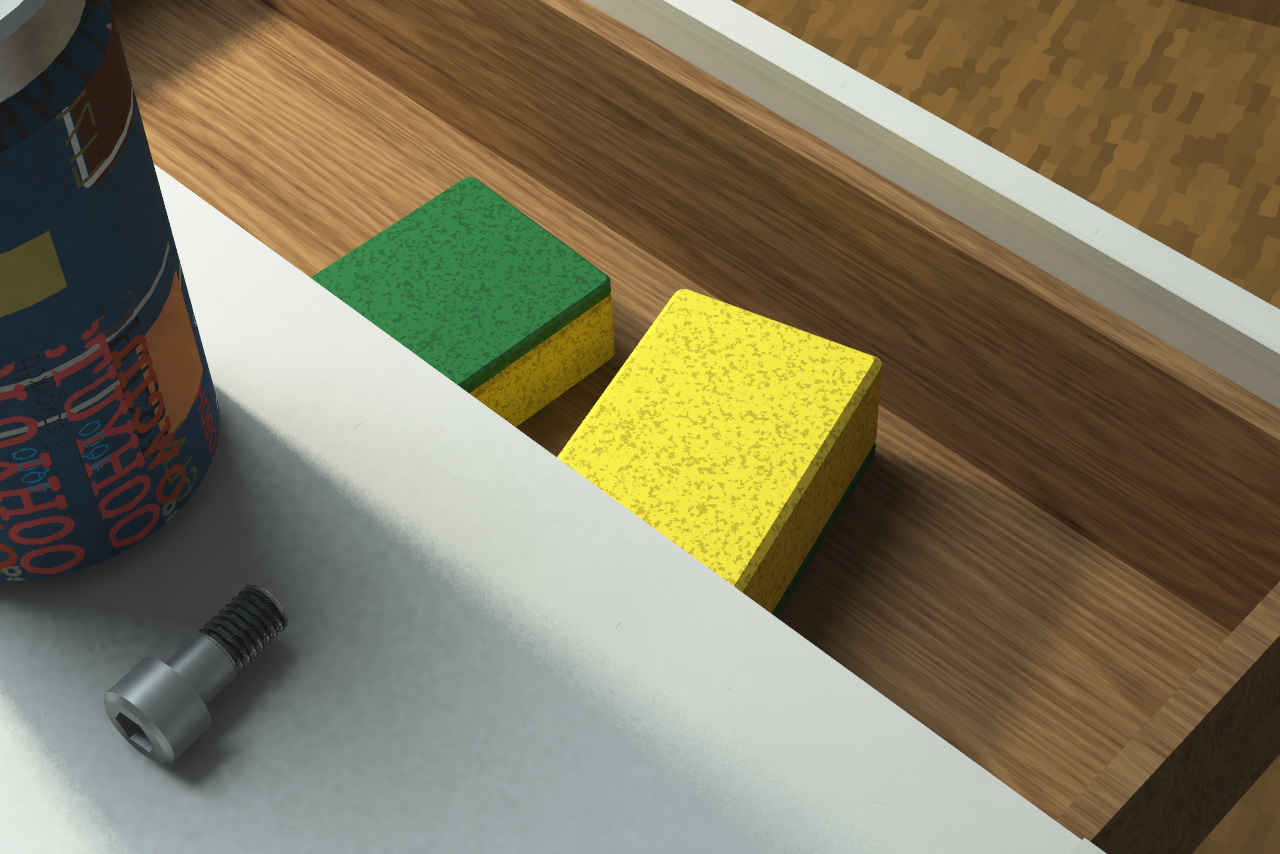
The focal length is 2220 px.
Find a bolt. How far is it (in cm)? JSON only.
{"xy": [192, 677], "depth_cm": 43.1}
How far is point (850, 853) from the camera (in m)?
0.42
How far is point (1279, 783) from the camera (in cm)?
103.4
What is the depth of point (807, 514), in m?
0.57
